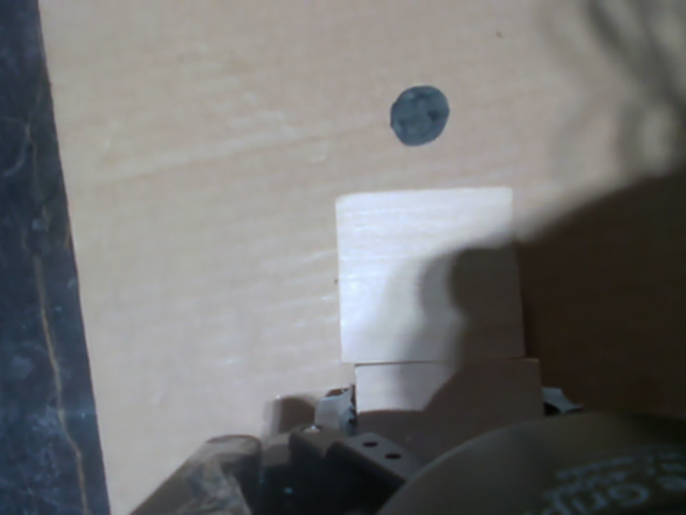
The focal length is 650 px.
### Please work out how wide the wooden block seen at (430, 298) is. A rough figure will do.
5 cm.

